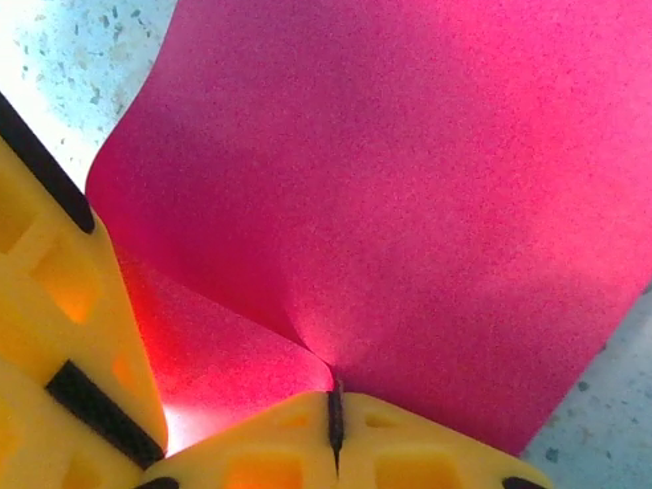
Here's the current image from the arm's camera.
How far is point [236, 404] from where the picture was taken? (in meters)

approx. 0.103 m

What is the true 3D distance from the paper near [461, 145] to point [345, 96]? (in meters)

approx. 0.022 m

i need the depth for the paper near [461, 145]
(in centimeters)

approx. 8.0 cm

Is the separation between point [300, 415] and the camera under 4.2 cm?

no

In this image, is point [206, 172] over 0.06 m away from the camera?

yes

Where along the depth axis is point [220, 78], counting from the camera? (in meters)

approx. 0.098 m

